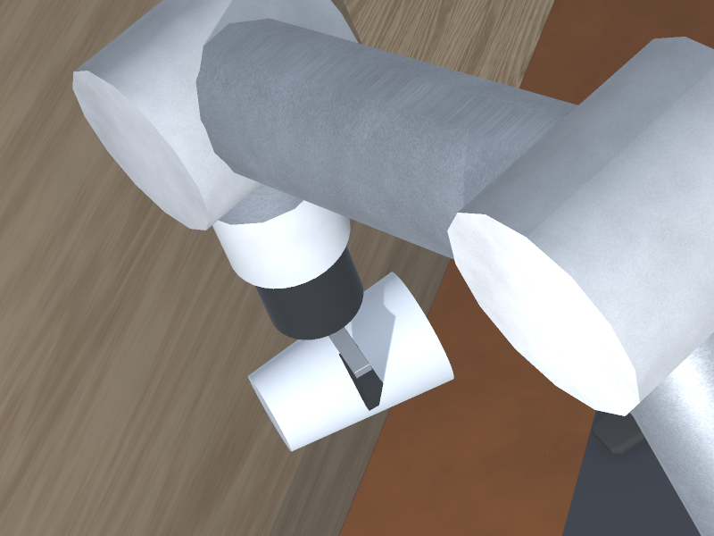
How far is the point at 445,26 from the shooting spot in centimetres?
295.5

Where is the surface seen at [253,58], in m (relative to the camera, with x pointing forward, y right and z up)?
(1.162, -0.052, 0.105)

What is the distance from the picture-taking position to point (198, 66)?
1.194m

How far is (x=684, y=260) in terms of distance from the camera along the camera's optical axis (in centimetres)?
91.6

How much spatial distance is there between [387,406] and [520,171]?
520mm

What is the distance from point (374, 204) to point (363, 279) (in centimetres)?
109.0

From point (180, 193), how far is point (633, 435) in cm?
45.3

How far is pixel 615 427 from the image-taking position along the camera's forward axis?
5.120 ft

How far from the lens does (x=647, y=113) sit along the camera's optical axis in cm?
93.5

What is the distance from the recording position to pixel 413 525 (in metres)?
1.572

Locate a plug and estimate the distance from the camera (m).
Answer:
[618, 432], 1.557 m

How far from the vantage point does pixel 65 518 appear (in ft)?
5.671

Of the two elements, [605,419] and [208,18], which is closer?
[208,18]

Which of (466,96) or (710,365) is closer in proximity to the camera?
(710,365)

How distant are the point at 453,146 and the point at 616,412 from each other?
0.141 metres

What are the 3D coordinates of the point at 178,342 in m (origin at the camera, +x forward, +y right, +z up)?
(1.869, -0.144, -0.060)

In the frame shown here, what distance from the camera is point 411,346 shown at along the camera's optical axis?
4.666 ft

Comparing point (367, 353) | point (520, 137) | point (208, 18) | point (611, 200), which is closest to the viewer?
point (611, 200)
